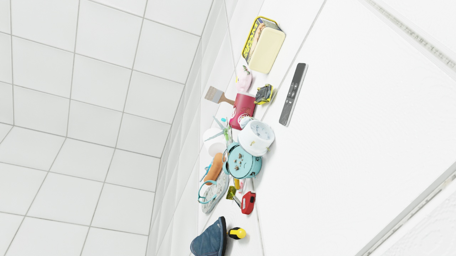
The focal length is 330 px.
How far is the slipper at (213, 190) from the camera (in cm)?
115.0
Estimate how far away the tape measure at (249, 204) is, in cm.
82.7
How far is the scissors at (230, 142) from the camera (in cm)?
96.7
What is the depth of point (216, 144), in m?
1.147
